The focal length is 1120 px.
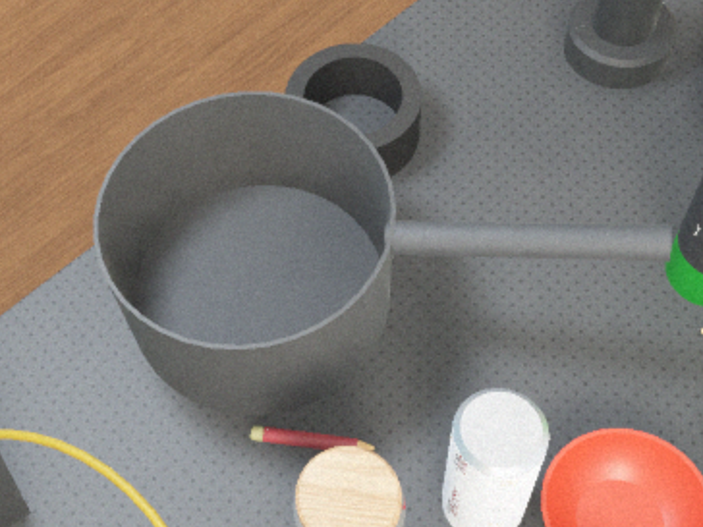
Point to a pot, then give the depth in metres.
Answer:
[281,248], 0.848 metres

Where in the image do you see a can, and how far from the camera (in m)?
(493,462), 0.627 m

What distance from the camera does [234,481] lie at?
762 millimetres

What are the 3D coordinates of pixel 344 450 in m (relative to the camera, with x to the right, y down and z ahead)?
(-0.004, 0.107, 0.643)

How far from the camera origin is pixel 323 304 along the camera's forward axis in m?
0.824

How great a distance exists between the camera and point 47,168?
5.996 feet

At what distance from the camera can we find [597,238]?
69.2 centimetres

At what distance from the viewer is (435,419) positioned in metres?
0.783

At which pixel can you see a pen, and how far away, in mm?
[304,439], 766 mm

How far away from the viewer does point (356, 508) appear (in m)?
0.626

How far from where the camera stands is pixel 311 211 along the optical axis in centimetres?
86.3

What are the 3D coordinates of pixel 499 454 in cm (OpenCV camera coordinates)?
(8.0, 10.5, 63.0)

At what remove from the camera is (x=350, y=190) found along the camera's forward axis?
830 mm

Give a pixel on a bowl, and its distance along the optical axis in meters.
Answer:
[628, 510], 0.746 meters
